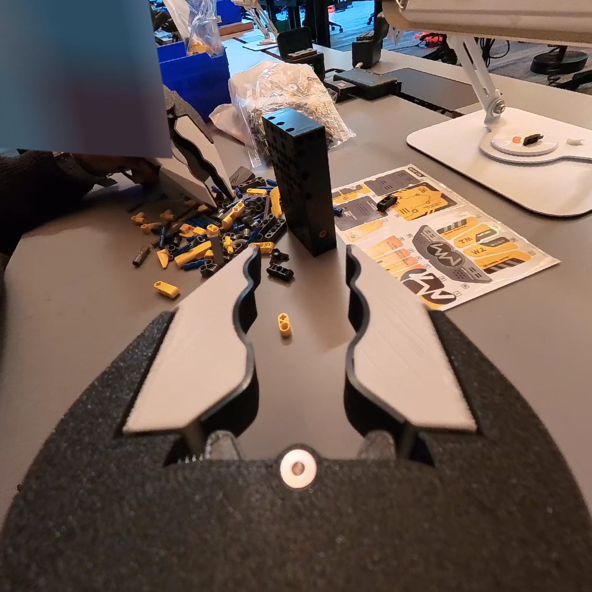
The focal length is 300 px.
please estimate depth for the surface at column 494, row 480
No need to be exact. 0.06 m.
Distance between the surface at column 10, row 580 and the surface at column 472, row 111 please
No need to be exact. 0.56 m.
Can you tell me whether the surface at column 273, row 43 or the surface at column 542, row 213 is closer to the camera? The surface at column 542, row 213.
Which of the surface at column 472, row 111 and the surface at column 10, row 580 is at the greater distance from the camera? The surface at column 472, row 111.
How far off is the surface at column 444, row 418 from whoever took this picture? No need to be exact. 0.07 m.
